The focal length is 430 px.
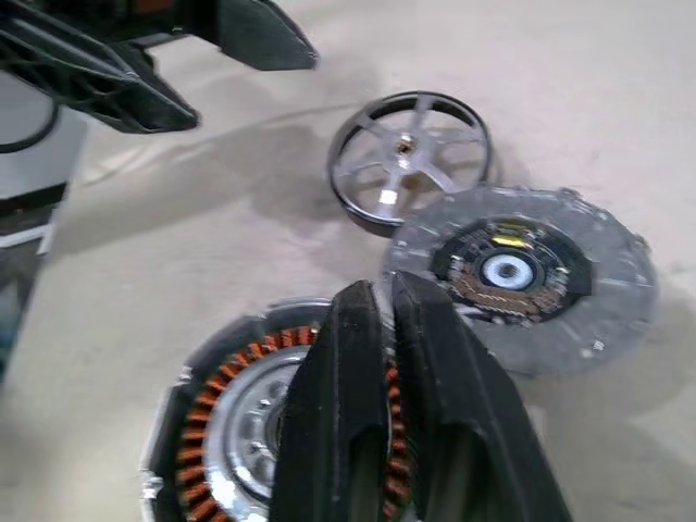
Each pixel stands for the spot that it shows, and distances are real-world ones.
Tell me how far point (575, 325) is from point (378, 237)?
0.100 metres

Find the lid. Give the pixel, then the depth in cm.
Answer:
(517, 272), 15.0 cm

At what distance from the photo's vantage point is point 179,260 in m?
0.223

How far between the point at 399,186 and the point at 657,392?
0.132 meters

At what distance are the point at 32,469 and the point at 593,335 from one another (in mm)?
204

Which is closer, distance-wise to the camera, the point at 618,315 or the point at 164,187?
the point at 618,315

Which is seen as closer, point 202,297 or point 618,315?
point 618,315

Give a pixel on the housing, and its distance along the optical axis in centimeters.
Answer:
(234, 425), 13.4 centimeters

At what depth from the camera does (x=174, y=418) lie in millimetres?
139

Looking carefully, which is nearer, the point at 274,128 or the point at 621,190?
the point at 621,190

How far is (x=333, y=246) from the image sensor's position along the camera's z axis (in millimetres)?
211

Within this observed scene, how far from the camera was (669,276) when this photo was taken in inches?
6.56

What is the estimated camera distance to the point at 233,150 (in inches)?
11.12

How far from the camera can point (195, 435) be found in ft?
0.448

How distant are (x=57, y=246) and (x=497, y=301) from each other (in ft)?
0.803

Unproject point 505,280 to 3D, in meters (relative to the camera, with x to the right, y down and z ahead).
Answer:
(0.057, 0.006, 0.149)

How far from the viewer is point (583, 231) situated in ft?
0.505

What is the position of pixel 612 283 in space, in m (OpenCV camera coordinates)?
(0.088, 0.007, 0.138)

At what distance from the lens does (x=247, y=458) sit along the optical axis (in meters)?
0.127
